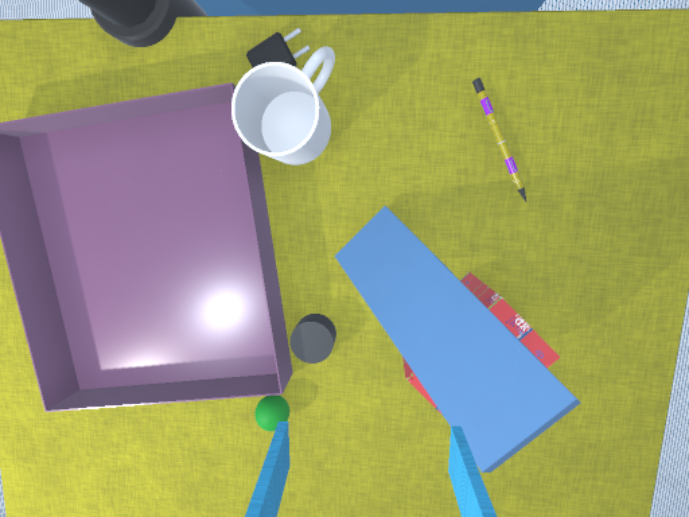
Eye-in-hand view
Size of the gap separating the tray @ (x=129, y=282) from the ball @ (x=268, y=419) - 1.7 centimetres
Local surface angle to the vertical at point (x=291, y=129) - 90°
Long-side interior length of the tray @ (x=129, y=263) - 31.3 centimetres
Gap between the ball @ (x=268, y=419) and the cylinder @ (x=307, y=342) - 5.9 centimetres
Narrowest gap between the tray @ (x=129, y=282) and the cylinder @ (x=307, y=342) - 1.1 centimetres
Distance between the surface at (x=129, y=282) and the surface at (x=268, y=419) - 23.1 centimetres
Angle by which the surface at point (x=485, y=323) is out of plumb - 44°
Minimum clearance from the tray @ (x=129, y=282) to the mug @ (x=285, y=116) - 0.5 centimetres
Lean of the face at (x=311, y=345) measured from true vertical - 90°
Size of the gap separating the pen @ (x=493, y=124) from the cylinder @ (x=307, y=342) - 24.6 centimetres
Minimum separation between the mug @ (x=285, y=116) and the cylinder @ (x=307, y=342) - 16.9 centimetres
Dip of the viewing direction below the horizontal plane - 80°
